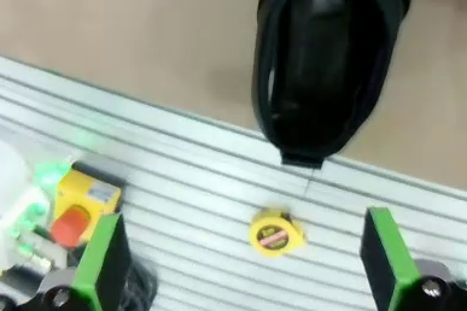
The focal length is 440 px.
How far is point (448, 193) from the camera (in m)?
0.474
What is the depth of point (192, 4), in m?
0.311
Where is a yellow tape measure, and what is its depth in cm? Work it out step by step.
Pixel: (275, 232)
Endpoints: (250, 233), (303, 233)
Size in the image = 303 - 250 = 53 px
Real size ≈ 6.4 cm
Depth = focal length × real size / size in the image = 440 × 6.4 / 53 = 53.1 cm
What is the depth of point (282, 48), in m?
0.232
